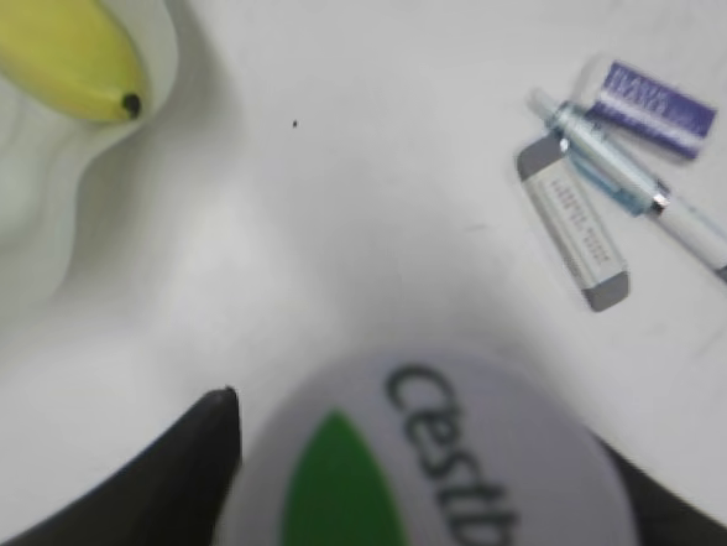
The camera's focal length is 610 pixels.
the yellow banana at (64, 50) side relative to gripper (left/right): Left
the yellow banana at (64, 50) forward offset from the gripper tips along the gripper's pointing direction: 8 cm
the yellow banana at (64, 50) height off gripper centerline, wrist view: 7 cm up
